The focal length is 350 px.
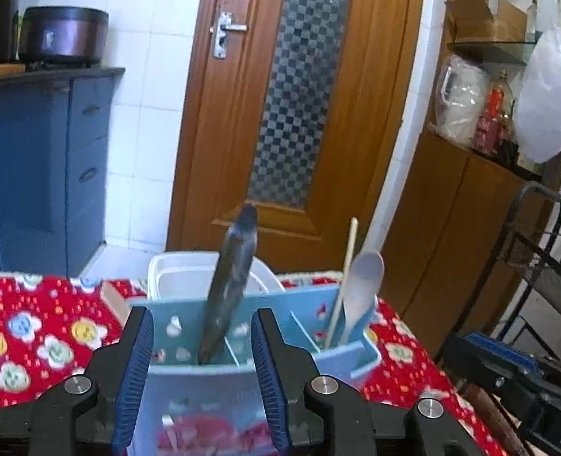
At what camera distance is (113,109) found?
124.2cm

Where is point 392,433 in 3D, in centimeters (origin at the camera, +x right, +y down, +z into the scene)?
(2.8, 4.6, 6.9)

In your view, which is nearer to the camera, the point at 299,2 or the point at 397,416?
the point at 397,416

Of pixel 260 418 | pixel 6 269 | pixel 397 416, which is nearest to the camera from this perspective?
pixel 397 416

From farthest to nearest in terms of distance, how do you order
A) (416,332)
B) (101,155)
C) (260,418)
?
(101,155) > (416,332) > (260,418)

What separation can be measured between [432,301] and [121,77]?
4.526ft

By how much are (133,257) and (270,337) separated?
1.496m

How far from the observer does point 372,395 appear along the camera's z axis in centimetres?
35.7

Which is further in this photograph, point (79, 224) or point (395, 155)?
point (395, 155)

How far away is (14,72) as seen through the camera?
1.699 feet

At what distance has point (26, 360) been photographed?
0.264 metres

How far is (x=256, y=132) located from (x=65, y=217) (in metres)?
0.768

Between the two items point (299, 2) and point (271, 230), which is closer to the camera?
point (299, 2)

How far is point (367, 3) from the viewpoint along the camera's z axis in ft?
3.849

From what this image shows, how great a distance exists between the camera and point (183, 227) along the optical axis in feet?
4.805

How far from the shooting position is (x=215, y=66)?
1.207 meters

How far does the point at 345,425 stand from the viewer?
68mm

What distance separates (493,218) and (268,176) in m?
0.880

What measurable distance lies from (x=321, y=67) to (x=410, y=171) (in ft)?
1.725

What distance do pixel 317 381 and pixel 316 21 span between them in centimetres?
138.4

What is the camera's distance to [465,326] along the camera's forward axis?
86.0cm

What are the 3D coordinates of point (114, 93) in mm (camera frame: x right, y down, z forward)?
(-634, -537, 1217)

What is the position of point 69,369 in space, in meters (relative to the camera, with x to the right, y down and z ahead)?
(-0.196, 0.139, 0.278)
